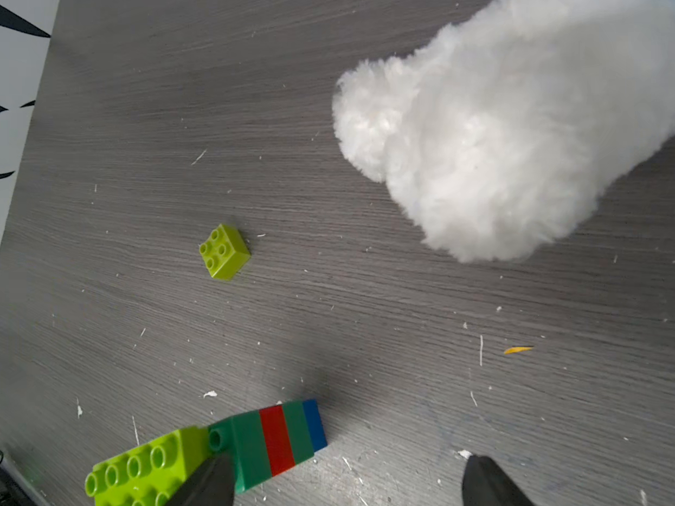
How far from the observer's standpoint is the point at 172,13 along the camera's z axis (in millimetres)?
467

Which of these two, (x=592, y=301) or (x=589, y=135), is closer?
(x=589, y=135)

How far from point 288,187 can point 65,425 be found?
0.38 m

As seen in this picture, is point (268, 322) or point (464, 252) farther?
point (268, 322)

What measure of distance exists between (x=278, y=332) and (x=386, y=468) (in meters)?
0.12

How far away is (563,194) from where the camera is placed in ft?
0.32

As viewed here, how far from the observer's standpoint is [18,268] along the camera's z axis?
0.58 m

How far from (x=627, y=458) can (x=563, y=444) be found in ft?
0.09

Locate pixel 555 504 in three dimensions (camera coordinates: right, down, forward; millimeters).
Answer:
(113, 121, 179)

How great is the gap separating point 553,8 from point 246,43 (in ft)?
1.01

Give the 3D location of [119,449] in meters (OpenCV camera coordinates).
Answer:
(-0.218, 0.185, 0.372)

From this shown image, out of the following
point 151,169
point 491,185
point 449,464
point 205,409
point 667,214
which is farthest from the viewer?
point 151,169

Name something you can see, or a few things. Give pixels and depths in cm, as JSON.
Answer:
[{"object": "loose lime-green square brick", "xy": [223, 251], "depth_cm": 31.7}]

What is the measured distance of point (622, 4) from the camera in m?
0.13

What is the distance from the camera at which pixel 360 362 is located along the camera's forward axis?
9.88 inches

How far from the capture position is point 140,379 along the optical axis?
374 millimetres

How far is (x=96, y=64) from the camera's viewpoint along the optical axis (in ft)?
1.82

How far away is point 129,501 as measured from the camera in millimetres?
159
